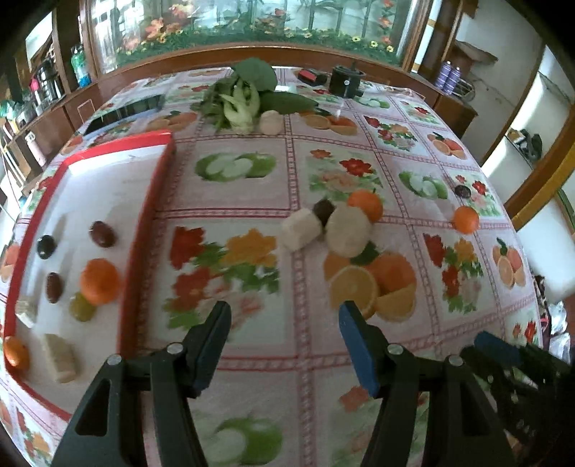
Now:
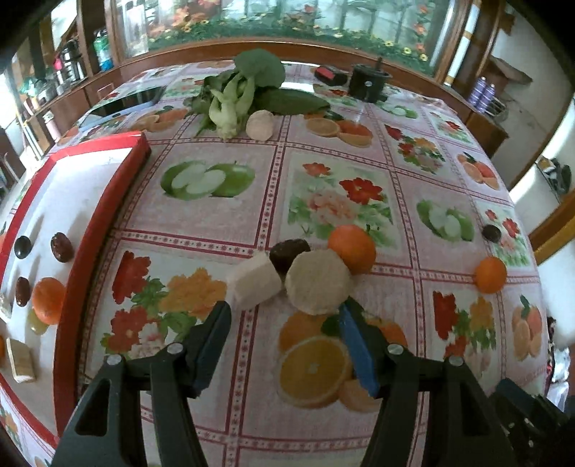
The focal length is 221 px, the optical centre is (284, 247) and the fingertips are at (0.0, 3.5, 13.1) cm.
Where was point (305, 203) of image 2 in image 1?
[320, 178]
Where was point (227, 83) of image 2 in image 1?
[233, 88]
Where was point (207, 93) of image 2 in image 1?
[216, 98]
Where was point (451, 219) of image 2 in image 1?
[427, 183]
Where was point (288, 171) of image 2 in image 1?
[300, 156]
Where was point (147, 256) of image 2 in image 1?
[200, 227]
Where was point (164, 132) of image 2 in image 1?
[181, 132]
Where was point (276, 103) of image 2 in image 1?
[276, 104]
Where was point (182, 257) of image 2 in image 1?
[233, 223]
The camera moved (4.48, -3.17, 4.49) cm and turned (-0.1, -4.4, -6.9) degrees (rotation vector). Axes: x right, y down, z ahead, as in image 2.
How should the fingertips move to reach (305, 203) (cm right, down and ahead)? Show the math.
Match in image 1: (320, 178)
Lens distortion: small
Corrected for the turn = (320, 178) rotated by (0.1, 4.4, 6.9) degrees = (346, 182)
Shift in x = 346 - 305 = 41 px
Pixels from centre = 346 - 284 = 62 px
Depth = (focal length * move right - pixels from centre * move ahead) / shift = (221 * 4.48 - 62 * 4.49) / 41 = (990.08 - 278.38) / 41 = 711.7 / 41 = 17.4 cm
Right of the camera = (x - centre x) * depth / focal length = (305 - 284) * 17.4 / 221 = 1.7 cm
Down from the camera = (y - centre y) * depth / focal length = (203 - 247) * 17.4 / 221 = -3.5 cm
From the fingertips = (right, down, depth) - fingertips = (1.7, -3.5, 17.4) - (0.0, 3.5, 13.1) = (1.7, -7.0, 4.3) cm
Between the fingers? no
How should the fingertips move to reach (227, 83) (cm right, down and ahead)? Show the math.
Match in image 1: (233, 88)
Lens distortion: too large to triangulate
Depth by eye ≈ 20.8 cm
Right of the camera ≈ -6.9 cm
Down from the camera ≈ -20.0 cm
From the fingertips = (right, down, depth) - fingertips = (-6.9, -20.0, 20.8) - (0.0, 3.5, 13.1) = (-6.9, -23.5, 7.7) cm
Between the fingers? no
